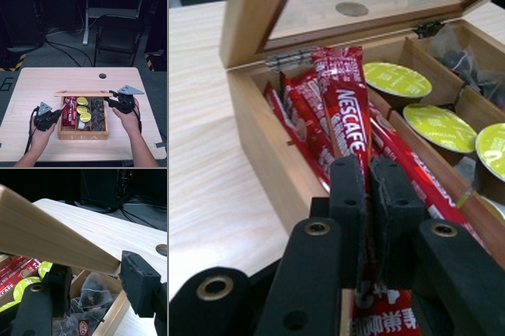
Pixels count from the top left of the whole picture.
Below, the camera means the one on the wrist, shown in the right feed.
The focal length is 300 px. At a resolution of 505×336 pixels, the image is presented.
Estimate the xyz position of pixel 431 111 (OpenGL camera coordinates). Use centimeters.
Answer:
(6.4, 3.8, -20.5)

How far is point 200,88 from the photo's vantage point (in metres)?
0.30

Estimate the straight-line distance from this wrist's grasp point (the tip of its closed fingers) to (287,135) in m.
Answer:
0.07

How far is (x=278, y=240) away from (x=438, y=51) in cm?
19.4

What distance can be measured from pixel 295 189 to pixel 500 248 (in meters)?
0.10

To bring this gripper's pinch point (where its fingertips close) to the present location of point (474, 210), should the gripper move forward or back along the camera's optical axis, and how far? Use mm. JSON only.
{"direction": "forward", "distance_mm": 43}

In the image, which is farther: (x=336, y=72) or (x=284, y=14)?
(x=284, y=14)

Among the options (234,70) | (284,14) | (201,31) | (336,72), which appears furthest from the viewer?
(201,31)

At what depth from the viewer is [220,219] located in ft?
0.71

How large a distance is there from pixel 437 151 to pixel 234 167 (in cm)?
15.7

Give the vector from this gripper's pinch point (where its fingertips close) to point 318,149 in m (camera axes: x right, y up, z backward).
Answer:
(-0.021, 0.018, -0.062)

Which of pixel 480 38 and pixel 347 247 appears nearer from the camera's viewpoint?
pixel 347 247

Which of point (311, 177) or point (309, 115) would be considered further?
point (309, 115)

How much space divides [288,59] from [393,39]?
9.3cm

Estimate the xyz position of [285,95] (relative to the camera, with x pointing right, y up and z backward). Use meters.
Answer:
(-0.034, 0.048, -0.204)

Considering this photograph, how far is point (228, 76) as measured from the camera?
7.95 inches

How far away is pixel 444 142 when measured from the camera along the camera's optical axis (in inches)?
7.00

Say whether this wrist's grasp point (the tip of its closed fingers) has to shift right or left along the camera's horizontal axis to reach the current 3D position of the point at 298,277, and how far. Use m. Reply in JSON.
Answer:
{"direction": "left", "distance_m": 0.017}

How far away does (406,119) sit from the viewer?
0.19 meters

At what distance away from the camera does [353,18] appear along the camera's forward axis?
0.698 feet

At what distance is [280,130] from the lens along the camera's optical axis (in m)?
0.17

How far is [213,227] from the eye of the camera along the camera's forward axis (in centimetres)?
21.2

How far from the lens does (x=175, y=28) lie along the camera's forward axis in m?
0.37

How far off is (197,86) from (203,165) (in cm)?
10.8

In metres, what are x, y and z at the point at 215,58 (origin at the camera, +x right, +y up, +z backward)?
(-0.136, 0.123, -0.340)

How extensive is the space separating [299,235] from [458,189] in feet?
0.40

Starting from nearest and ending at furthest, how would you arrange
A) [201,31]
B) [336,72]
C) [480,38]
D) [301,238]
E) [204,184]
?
[301,238]
[336,72]
[204,184]
[480,38]
[201,31]
